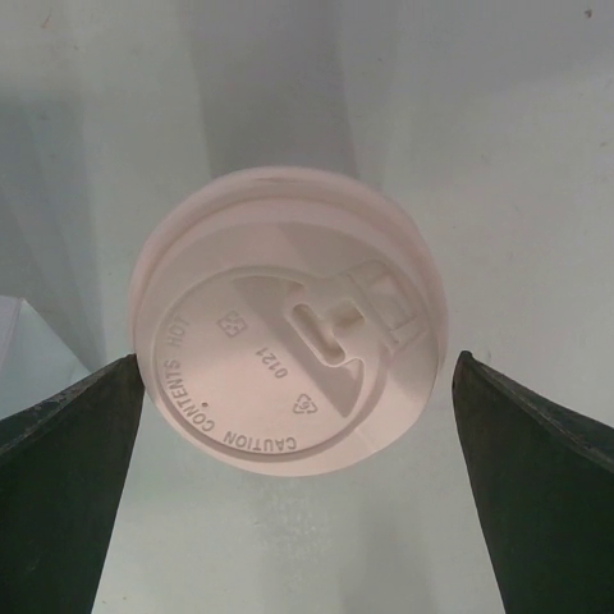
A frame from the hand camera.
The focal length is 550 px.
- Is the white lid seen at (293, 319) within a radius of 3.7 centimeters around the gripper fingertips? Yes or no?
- yes
